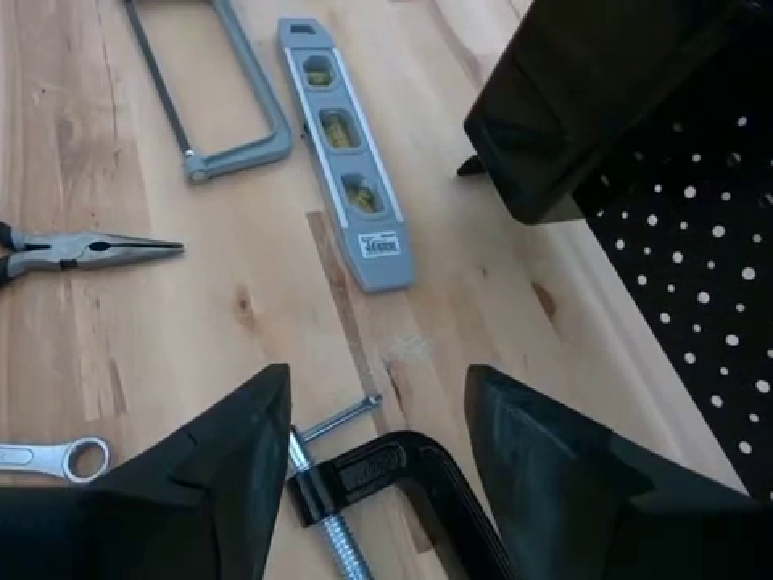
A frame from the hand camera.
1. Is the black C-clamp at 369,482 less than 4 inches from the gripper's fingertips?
no
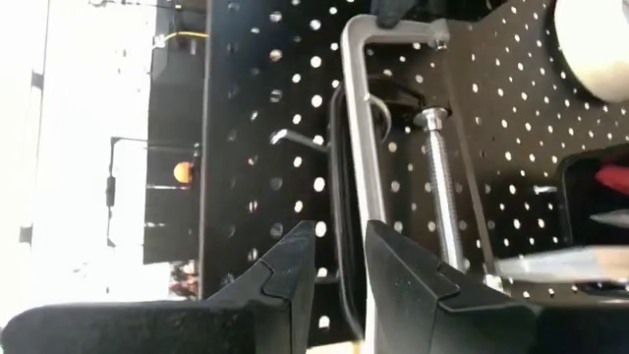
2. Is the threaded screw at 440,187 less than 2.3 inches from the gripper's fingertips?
no
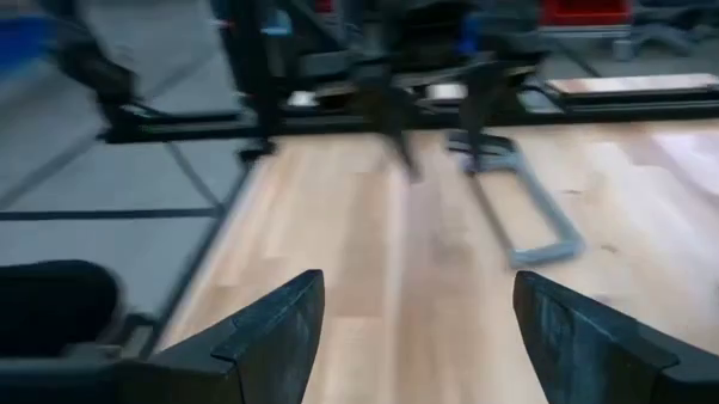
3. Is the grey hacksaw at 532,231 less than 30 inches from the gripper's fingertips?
yes
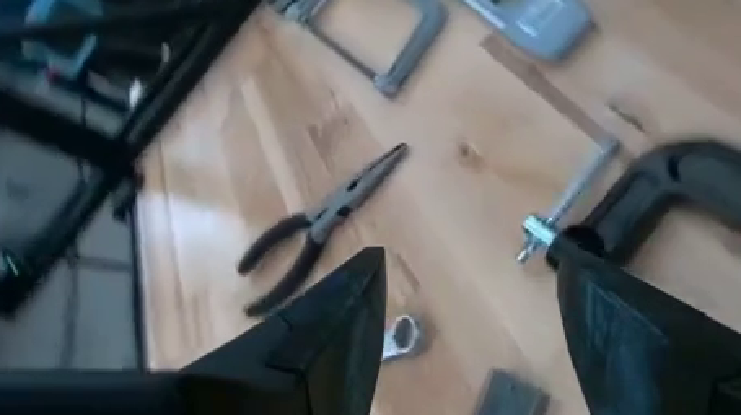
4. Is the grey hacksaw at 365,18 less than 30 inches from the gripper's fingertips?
yes
